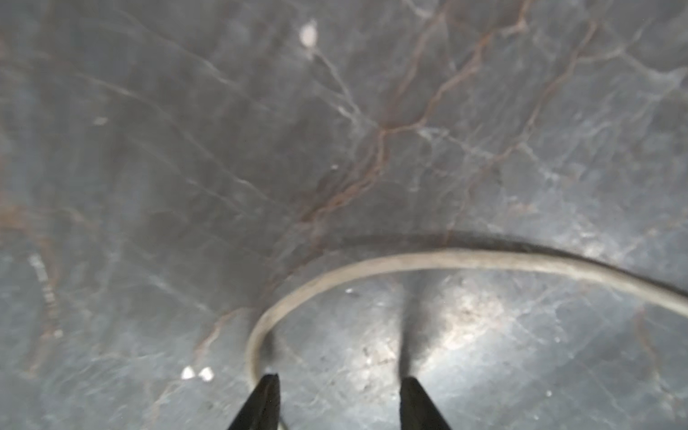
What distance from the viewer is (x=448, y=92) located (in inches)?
2.61

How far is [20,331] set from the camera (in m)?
0.109

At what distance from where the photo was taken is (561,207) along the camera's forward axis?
7.3 centimetres

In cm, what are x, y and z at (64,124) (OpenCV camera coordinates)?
(-7.3, -2.2, 7.9)

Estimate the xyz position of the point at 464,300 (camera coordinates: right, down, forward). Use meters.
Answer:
(0.033, 0.022, 0.084)

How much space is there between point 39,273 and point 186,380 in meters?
0.058

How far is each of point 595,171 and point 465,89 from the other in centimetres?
3.5

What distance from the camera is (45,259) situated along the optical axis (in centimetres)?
9.6

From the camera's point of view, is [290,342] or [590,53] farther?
[290,342]

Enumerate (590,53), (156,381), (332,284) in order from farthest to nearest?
(156,381) → (332,284) → (590,53)

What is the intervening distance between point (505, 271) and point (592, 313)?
0.026m

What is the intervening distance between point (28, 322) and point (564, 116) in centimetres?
17.3

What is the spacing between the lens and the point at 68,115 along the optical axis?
0.255 ft

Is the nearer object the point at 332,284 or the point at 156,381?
the point at 332,284

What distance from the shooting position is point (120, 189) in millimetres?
84

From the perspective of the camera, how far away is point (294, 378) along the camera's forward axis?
0.102 meters

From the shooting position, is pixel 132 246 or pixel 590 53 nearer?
pixel 590 53

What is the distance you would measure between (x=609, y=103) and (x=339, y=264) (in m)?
0.070

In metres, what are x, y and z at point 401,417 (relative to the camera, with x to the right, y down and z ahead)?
(0.018, 0.060, 0.096)

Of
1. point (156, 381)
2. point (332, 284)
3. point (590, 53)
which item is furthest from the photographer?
point (156, 381)

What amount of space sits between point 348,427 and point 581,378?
0.076 meters

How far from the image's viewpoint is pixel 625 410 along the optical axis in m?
0.092

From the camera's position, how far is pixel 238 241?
86 mm
